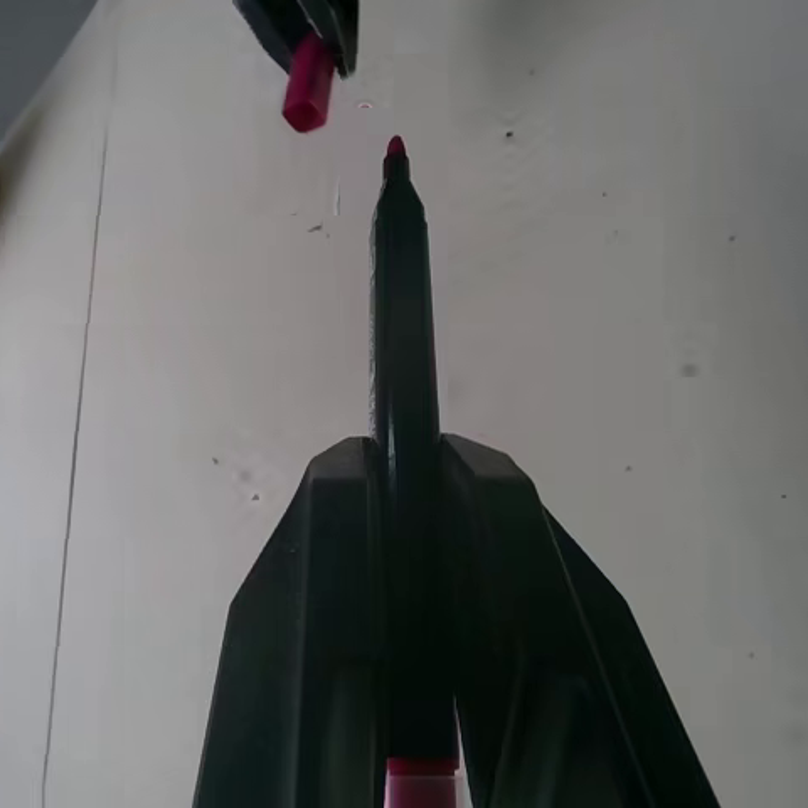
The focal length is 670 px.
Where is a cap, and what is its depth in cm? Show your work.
Position in the image: (305, 85)
Endpoints: (288, 79), (331, 87)
Size in the image = sqrt((331 - 288)**2 + (87 - 79)**2) = 44 px
Actual size ~ 1.2 cm
Distance = focal length * actual size / size in the image = 670 * 1.2 / 44 = 18.3 cm
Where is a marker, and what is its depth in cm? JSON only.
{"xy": [401, 339], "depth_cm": 9.6}
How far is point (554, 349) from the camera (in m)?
0.14
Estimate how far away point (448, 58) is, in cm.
18.5
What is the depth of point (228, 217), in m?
0.24
